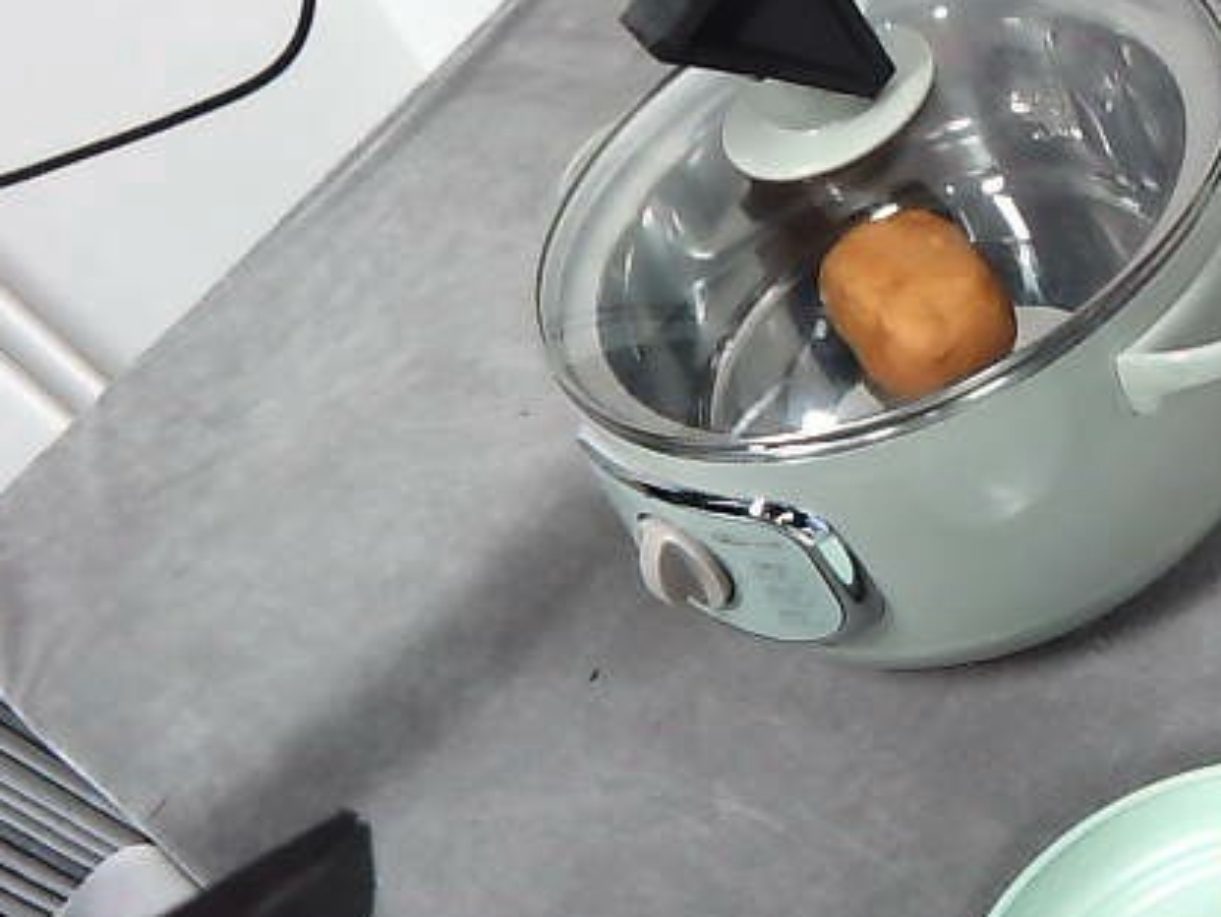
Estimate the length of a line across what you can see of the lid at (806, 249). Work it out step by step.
Actual span ≈ 23.6 cm
Edges: (567, 388), (1218, 11)
Apparent span = √((1218 − 567)² + (388 − 11)²) = 752 px
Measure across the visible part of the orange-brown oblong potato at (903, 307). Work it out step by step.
Actual span ≈ 5.6 cm
Edges: (849, 344), (981, 256)
Apparent span = √((981 − 849)² + (344 − 256)²) = 159 px
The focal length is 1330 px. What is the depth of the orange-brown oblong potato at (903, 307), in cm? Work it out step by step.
Depth = focal length × actual span ÷ apparent span = 1330 × 5.6 ÷ 159 = 46.8 cm
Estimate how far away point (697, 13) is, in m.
0.375
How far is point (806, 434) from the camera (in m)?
0.374
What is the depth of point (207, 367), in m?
0.807
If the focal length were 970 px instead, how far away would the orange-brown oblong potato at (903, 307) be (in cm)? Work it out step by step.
Depth = focal length × actual span ÷ apparent span = 970 × 5.6 ÷ 159 = 34.2 cm
